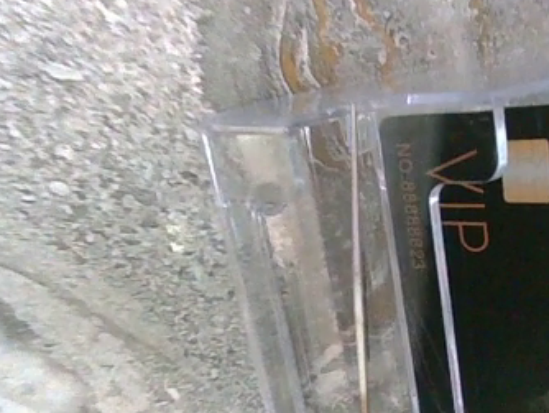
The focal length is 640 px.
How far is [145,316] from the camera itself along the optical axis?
133mm

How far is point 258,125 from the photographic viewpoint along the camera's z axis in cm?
13.5

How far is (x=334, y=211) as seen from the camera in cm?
14.6

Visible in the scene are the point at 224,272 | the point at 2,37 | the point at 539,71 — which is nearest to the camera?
the point at 2,37

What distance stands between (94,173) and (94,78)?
0.02 metres

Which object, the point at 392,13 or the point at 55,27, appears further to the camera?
the point at 392,13

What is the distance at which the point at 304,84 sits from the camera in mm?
138

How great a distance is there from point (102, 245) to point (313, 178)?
0.05m

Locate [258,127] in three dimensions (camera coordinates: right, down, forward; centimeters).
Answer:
(-0.3, -1.6, 13.5)

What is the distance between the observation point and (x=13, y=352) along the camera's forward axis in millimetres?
125

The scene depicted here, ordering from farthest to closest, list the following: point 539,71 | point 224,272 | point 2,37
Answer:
1. point 539,71
2. point 224,272
3. point 2,37

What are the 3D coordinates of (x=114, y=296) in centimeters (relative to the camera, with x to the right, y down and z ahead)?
(-3.1, 1.8, 13.0)

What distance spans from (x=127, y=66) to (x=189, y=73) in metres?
0.01

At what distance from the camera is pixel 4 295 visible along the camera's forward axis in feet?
0.40

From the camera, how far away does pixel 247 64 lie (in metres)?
0.13

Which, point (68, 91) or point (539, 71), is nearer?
point (68, 91)

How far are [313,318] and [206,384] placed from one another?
0.091ft

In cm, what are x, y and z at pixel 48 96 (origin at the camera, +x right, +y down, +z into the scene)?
(-3.9, -1.9, 12.0)

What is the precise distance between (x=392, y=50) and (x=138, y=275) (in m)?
0.07

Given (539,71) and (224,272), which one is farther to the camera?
(539,71)

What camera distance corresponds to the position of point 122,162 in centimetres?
12.7

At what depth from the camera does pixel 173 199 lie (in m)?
0.13

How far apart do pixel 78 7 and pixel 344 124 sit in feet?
0.19
